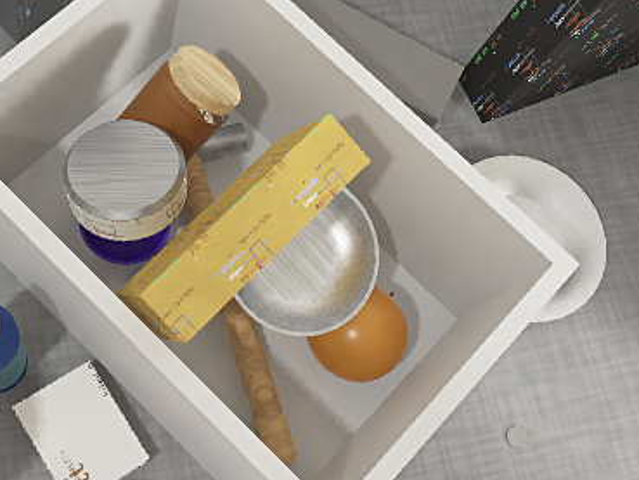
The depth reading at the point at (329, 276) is 70 cm.
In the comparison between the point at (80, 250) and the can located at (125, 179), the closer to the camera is the can located at (125, 179).
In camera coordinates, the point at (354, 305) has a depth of 69 cm.
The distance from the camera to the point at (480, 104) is 86 cm.
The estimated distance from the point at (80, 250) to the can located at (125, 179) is 16 cm.
